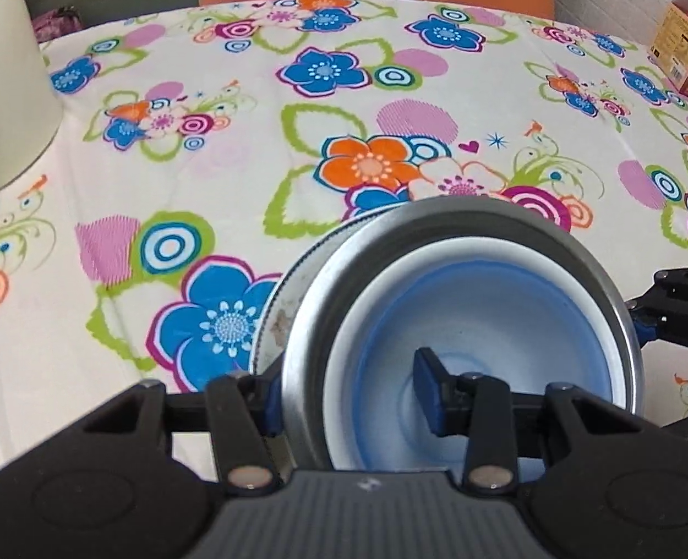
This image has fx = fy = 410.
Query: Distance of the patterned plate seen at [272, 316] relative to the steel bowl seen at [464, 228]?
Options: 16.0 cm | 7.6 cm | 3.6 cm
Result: 7.6 cm
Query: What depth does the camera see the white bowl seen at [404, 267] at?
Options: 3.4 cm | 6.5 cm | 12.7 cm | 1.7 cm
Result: 12.7 cm
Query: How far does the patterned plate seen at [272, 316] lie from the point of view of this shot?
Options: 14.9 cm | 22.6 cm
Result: 14.9 cm
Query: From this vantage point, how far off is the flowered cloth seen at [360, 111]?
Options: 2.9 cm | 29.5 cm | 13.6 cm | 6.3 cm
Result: 29.5 cm
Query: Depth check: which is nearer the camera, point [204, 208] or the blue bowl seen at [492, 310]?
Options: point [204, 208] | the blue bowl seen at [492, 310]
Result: the blue bowl seen at [492, 310]
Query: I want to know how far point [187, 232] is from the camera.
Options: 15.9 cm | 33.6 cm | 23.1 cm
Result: 23.1 cm
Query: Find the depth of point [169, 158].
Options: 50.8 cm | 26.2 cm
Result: 26.2 cm
